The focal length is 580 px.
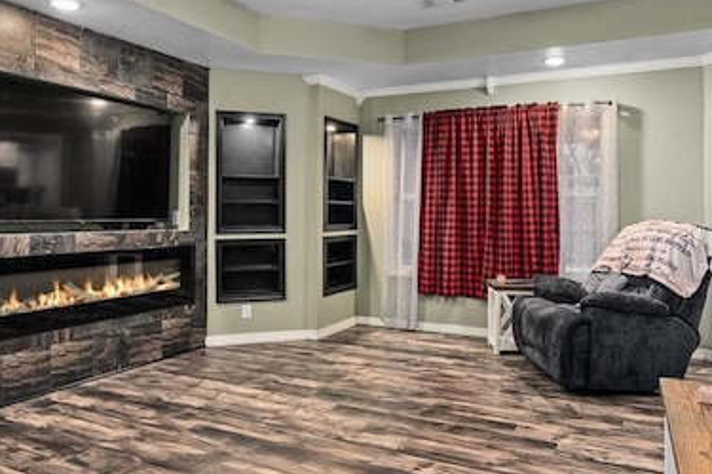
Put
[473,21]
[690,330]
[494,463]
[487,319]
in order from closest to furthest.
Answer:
[494,463], [690,330], [473,21], [487,319]

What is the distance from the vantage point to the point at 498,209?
17.5 feet

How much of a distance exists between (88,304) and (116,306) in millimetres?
224

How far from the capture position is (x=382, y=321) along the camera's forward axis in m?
5.96

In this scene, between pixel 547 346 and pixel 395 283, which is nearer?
pixel 547 346

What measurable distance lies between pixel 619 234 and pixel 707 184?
0.83 metres

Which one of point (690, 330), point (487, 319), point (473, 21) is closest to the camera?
point (690, 330)

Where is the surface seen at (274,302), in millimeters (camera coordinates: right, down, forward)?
(-740, 594, 5352)

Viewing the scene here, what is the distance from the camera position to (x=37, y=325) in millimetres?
3804

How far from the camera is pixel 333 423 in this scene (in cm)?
326

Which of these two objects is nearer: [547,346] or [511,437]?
[511,437]

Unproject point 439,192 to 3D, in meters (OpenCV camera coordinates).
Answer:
(0.82, -0.44, 5.60)

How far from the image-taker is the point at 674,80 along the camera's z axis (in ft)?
15.3

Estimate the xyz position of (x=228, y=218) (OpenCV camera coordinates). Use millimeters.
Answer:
(-1156, -172, 5328)

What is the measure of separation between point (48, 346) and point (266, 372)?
57.0 inches

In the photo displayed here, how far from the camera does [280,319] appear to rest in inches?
211

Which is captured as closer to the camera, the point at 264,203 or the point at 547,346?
the point at 547,346

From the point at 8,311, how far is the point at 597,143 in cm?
460

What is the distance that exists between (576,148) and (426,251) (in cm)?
170

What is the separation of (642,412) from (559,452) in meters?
0.91

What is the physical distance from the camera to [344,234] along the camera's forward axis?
5.87m

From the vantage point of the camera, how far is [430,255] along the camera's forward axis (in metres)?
5.67

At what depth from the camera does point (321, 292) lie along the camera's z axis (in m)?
5.53
